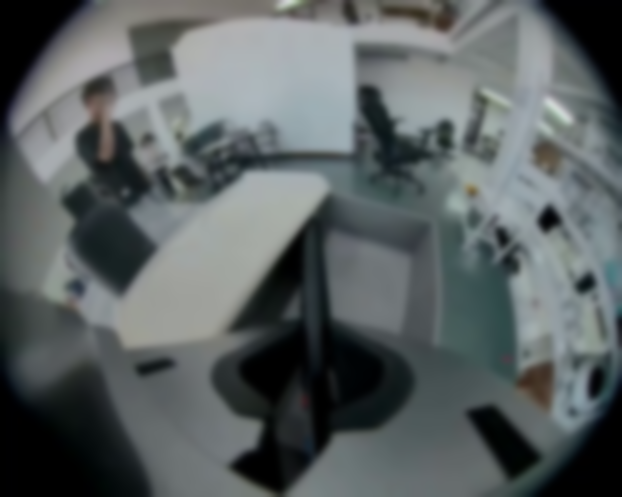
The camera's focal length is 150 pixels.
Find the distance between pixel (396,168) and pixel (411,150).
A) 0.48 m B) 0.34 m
B
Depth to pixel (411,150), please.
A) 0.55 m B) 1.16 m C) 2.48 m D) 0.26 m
B
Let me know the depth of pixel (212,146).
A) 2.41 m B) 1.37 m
B
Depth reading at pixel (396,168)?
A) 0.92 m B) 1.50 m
B
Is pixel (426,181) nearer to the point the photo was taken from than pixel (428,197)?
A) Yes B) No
B
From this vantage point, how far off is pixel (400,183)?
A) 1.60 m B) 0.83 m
A
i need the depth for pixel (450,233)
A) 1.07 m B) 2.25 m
A
